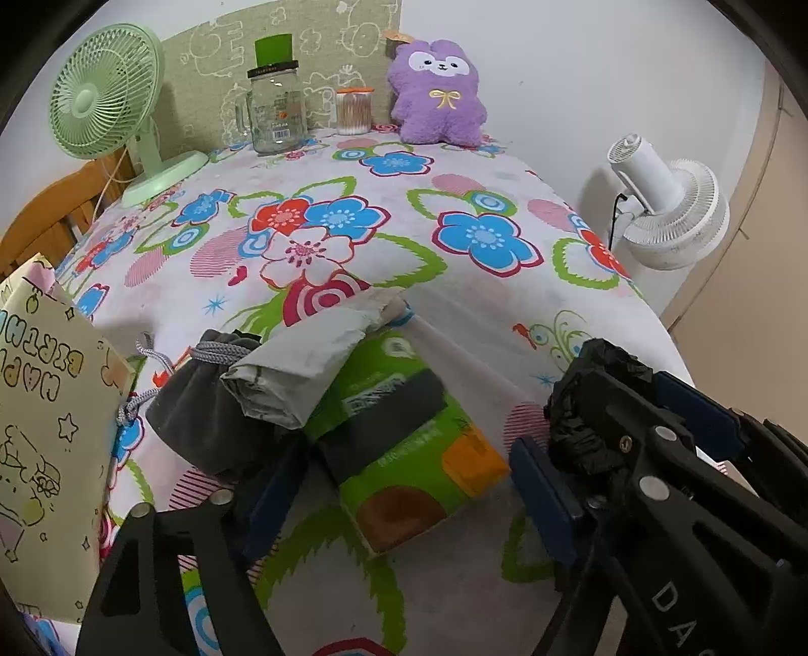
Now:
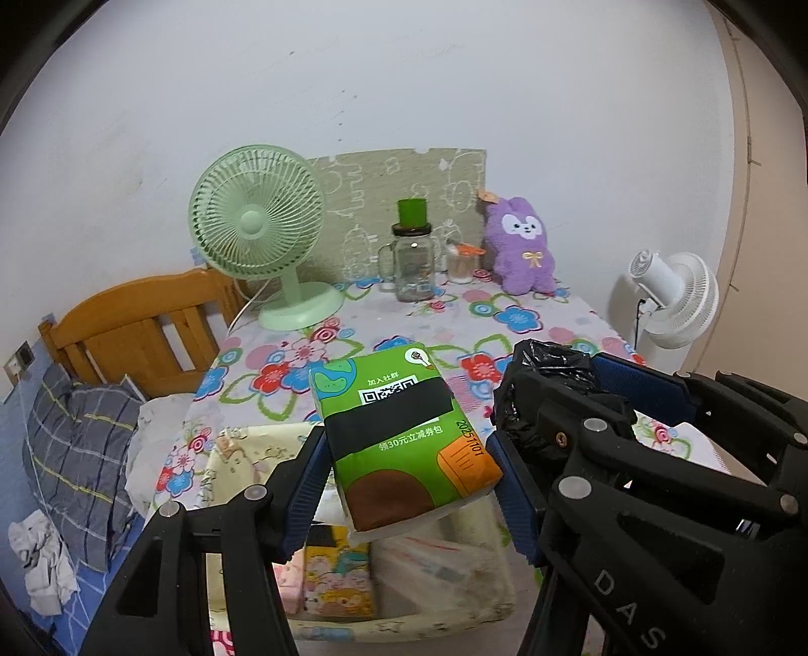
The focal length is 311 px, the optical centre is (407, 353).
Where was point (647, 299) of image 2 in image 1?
[629, 196]
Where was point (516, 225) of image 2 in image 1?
[428, 61]
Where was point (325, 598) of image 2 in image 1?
out of view
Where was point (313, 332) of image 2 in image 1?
[152, 202]
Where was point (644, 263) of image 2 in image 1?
[629, 148]
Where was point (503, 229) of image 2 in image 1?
[408, 66]
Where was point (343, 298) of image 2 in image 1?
[206, 162]
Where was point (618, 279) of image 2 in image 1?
[595, 171]
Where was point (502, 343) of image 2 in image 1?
[343, 187]
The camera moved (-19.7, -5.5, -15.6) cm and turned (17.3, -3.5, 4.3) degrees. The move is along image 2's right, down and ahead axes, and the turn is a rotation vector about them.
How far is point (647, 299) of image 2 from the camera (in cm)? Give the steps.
In image 1: (629, 196)
Lens distortion: too large to triangulate
Depth by eye ≈ 63.6 cm
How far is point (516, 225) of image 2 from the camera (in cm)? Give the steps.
In image 1: (428, 61)
Lens distortion: too large to triangulate
Depth by eye ≈ 56.4 cm
